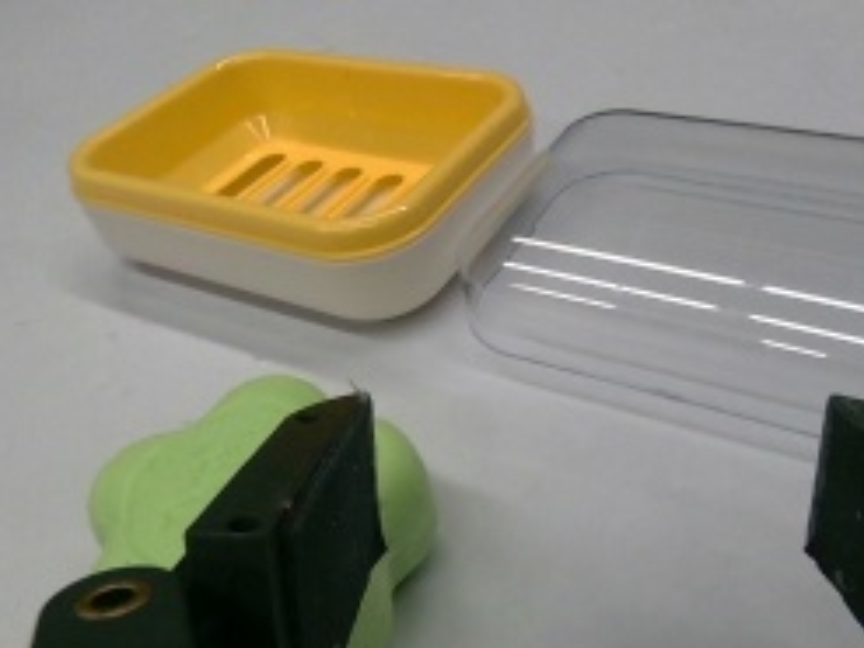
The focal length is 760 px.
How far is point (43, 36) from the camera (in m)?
0.424
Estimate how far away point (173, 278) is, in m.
0.246
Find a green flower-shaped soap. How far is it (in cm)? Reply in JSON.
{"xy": [159, 481], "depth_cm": 13.8}
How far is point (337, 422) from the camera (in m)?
0.093
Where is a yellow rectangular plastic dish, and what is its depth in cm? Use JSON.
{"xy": [306, 180], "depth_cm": 27.0}
